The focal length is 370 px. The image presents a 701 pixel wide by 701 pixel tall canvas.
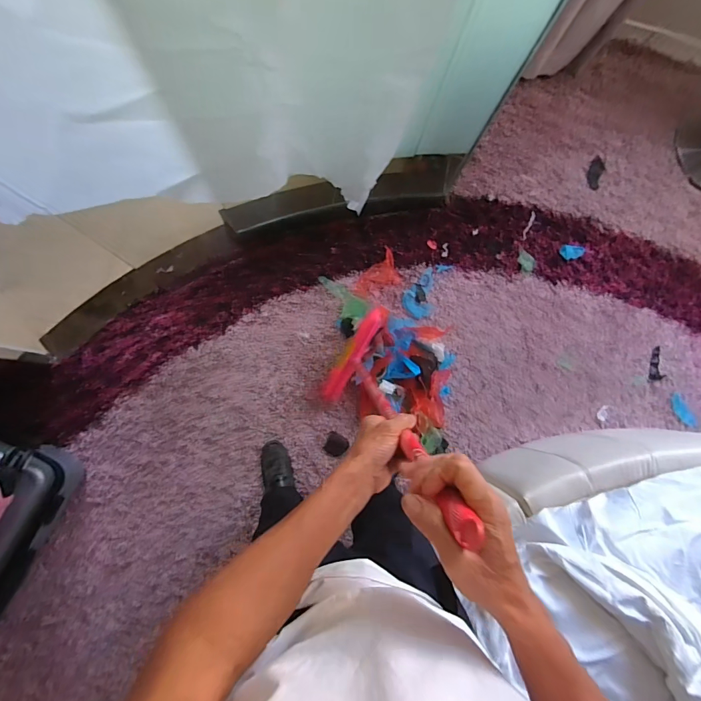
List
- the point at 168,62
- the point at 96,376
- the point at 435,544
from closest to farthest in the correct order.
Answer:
the point at 435,544 < the point at 168,62 < the point at 96,376

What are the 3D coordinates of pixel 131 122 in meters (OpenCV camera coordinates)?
(-0.332, -0.345, 0.567)

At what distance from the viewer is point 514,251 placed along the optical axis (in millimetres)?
1327

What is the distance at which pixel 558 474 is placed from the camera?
0.946 metres

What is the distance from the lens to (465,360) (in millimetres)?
1278

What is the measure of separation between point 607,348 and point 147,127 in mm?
1476

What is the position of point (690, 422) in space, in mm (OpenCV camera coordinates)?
(1181, 251, 1298)

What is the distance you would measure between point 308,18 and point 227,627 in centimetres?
71.6

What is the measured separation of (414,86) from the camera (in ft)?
2.318

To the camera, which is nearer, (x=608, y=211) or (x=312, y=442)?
(x=312, y=442)

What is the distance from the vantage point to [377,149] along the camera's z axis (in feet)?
2.676

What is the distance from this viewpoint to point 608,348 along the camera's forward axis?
1325mm

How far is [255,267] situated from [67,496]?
34.73 inches

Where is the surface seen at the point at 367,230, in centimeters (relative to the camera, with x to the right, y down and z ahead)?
(5.8, -40.8, 127.1)

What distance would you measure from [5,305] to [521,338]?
5.406 feet

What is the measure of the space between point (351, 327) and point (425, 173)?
0.636 meters

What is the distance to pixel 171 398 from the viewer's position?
46.85 inches

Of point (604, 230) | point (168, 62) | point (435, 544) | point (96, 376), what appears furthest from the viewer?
point (604, 230)

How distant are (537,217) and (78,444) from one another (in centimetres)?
170.6

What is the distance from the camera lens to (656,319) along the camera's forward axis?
1332 mm

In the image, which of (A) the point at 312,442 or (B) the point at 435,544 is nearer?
(B) the point at 435,544

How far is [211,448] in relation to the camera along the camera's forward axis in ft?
3.885

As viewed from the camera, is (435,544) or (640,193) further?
(640,193)
